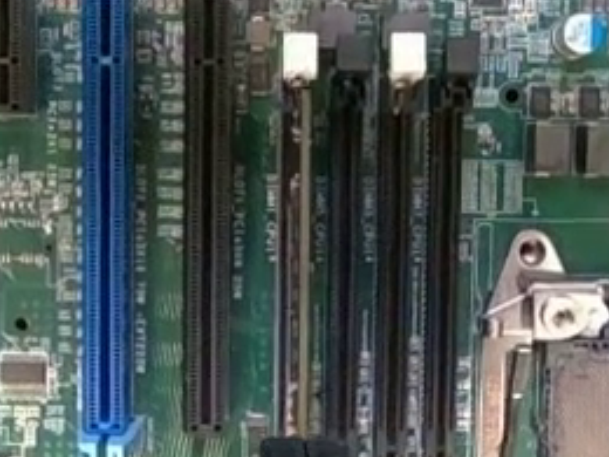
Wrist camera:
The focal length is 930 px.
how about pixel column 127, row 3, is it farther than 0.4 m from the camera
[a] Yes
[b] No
[b]
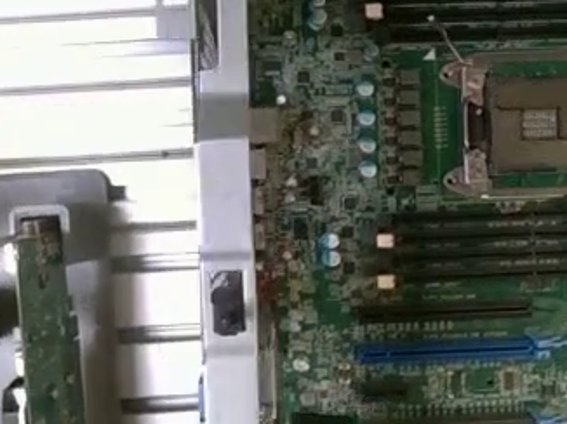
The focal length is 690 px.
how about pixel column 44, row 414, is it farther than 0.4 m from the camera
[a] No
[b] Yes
[a]
